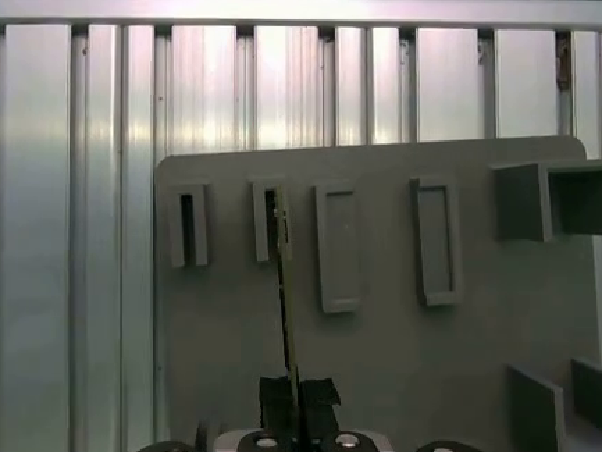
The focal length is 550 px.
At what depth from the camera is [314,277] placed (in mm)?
259

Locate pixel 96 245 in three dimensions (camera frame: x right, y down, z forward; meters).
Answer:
(-0.098, 0.009, 0.257)

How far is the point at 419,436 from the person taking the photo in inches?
10.57

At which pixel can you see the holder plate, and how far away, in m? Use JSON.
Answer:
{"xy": [472, 337], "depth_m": 0.270}

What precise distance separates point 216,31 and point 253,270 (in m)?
0.117

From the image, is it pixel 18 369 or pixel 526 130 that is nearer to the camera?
pixel 18 369

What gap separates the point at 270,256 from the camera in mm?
252

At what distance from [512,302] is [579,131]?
0.092 meters

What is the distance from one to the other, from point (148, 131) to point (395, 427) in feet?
0.599

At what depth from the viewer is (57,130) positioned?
0.254 metres

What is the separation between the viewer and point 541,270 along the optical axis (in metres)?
0.273

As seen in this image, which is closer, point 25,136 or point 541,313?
point 25,136

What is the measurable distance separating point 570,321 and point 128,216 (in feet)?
0.714

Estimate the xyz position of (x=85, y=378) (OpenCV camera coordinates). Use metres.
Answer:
(-0.102, 0.073, 0.258)

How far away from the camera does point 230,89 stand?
262 mm

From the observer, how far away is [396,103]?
0.271 meters

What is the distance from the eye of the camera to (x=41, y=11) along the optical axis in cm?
25.0

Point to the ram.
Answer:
(284, 295)
